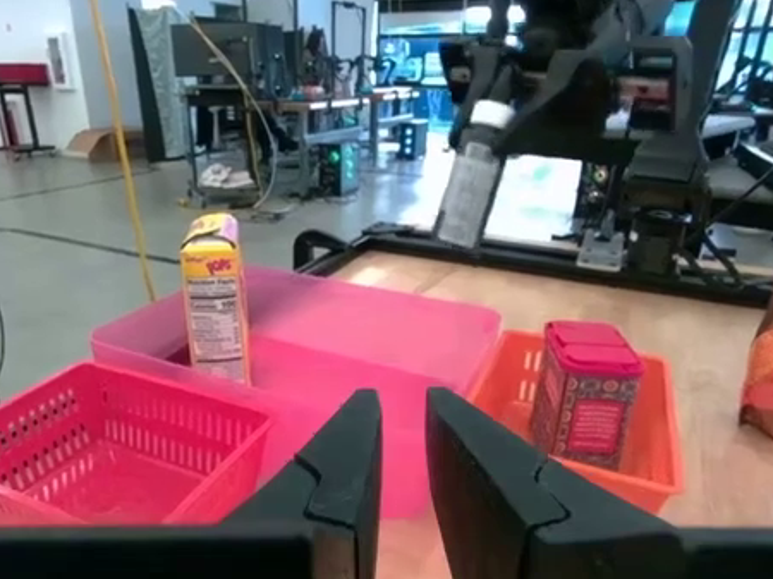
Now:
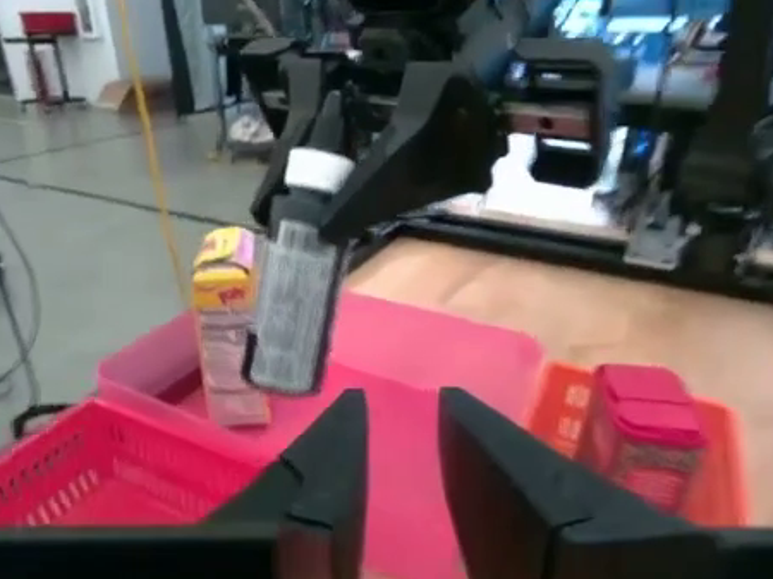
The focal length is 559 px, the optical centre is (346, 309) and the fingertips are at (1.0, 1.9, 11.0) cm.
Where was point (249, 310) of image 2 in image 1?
[235, 281]
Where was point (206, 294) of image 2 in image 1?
[196, 264]
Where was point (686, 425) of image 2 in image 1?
[623, 359]
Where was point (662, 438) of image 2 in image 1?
[602, 370]
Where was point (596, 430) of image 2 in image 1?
[547, 378]
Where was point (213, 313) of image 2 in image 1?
[202, 283]
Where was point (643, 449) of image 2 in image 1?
[585, 381]
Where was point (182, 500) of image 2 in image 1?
[172, 452]
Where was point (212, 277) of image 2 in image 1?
[201, 249]
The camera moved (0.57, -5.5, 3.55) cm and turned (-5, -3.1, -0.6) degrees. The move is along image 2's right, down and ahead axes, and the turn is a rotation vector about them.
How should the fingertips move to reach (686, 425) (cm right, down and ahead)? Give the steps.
Same point in image 1: (623, 359)
Lens distortion: small
With the camera's turn undone = (623, 359) rotated by (5, 3.1, 0.6) degrees = (660, 314)
Disparity in y = 314 − 425 = -111 px
Pixels from centre = 314 − 309 = 5 px
Depth = (focal length × move down − pixels from centre × move ahead) ÷ disparity = (559 × (-5.5) − 5 × 3.55) ÷ (-111) = (-3074.5 − 17.75) ÷ (-111) = -3092.25 ÷ (-111) = 27.9 cm
Right of the camera ≈ 17.2 cm
Down from the camera ≈ 5.8 cm
From the fingertips = (right, down, depth) − fingertips = (17.2, 5.8, 27.9) − (1.0, 1.9, 11.0) = (16.2, 3.9, 16.9) cm
If I closed now, would that point be between the fingertips? no
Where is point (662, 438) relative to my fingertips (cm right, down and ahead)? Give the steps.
Same point in image 1: (602, 370)
Lens distortion: small
With the camera's turn undone = (602, 370) rotated by (5, 3.1, 0.6) degrees = (637, 325)
Disparity in y = 325 − 438 = -113 px
Pixels from centre = 325 − 309 = 16 px
Depth = (focal length × move down − pixels from centre × move ahead) ÷ disparity = (559 × (-5.5) − 16 × 3.55) ÷ (-113) = (-3074.5 − 56.8) ÷ (-113) = -3131.3 ÷ (-113) = 27.7 cm
Right of the camera ≈ 15.8 cm
Down from the camera ≈ 6.5 cm
From the fingertips = (right, down, depth) − fingertips = (15.8, 6.5, 27.7) − (1.0, 1.9, 11.0) = (14.8, 4.6, 16.7) cm
If I closed now, would that point be between the fingertips? no
